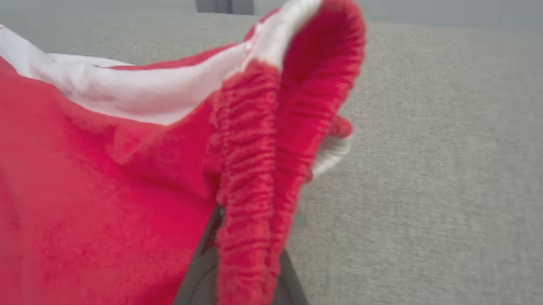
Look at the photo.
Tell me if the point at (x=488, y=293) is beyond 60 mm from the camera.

Yes.

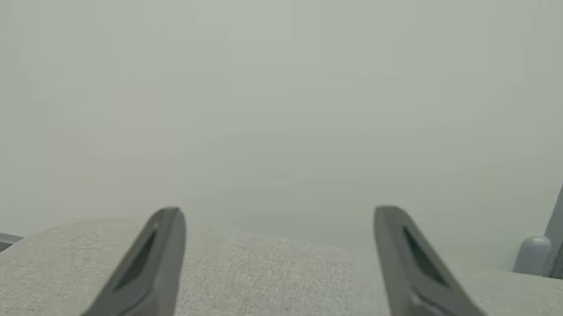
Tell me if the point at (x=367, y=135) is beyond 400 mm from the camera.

Yes.

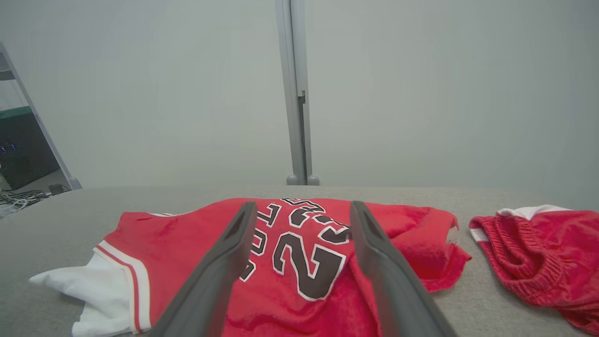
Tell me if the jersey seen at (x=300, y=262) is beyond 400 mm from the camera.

No.

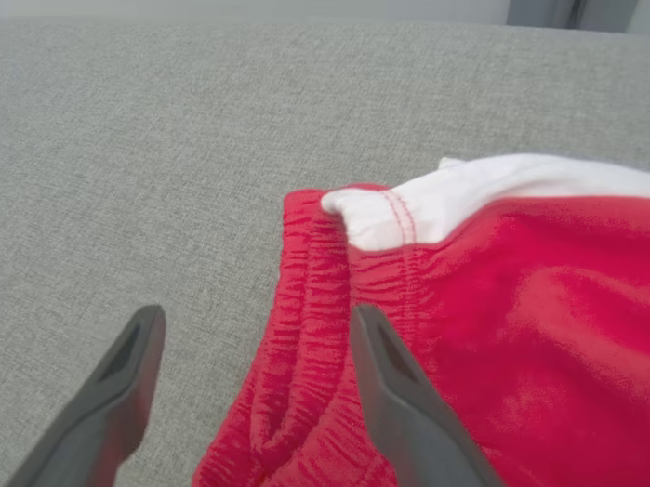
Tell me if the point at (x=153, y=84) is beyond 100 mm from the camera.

Yes.

